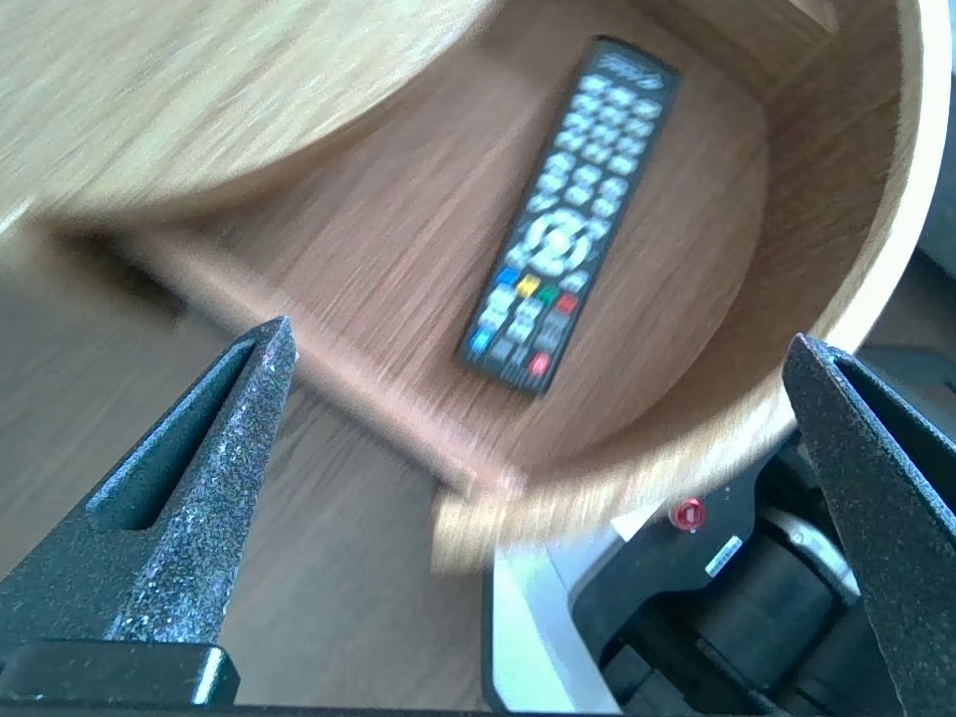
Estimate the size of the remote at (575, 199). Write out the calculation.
True size ≈ 18.7 cm
Endpoints: (499, 378), (640, 51)
Size in the image = sqrt((640 - 499)^2 + (378 - 51)^2) = 356 px
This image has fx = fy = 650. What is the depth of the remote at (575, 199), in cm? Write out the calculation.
Distance = focal length * true size / size in the image = 650 * 18.7 / 356 = 34.1 cm
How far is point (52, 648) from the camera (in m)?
0.060
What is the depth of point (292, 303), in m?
0.318
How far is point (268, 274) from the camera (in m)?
0.319
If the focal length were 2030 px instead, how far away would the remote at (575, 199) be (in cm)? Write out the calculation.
Distance = focal length * true size / size in the image = 2030 * 18.7 / 356 = 106.6 cm
